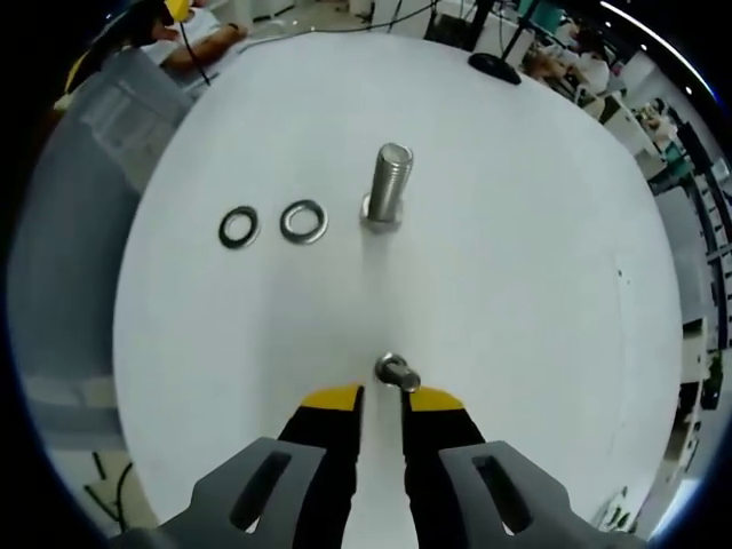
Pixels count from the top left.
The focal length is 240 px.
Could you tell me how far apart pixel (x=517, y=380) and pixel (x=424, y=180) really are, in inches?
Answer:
7.0 in
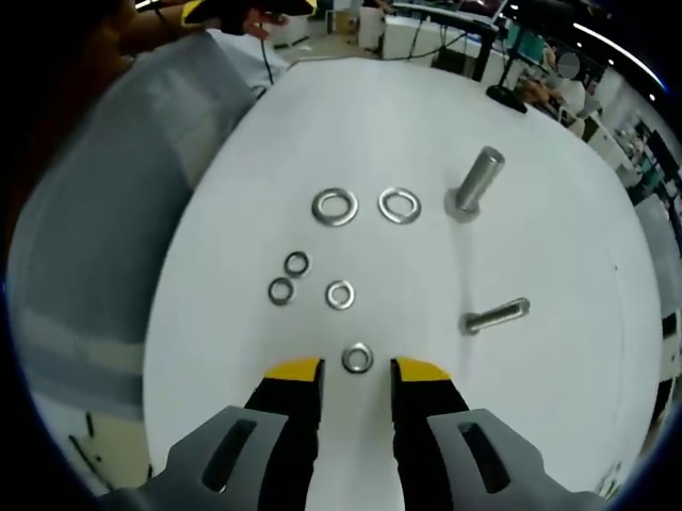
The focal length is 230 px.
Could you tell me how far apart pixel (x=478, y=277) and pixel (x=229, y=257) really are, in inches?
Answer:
7.5 in
